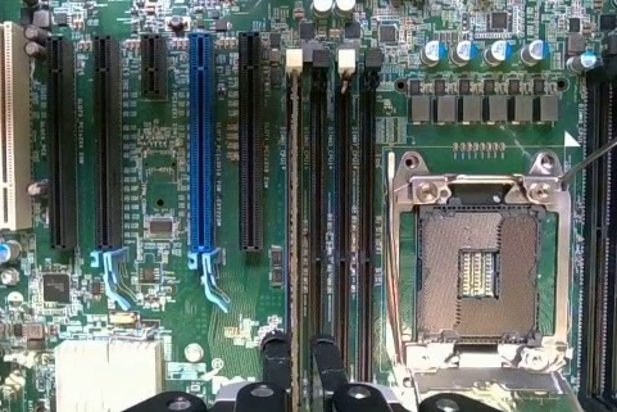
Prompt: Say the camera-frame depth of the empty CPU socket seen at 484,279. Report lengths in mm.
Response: 211 mm

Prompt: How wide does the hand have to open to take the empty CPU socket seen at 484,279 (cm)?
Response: 4.8 cm

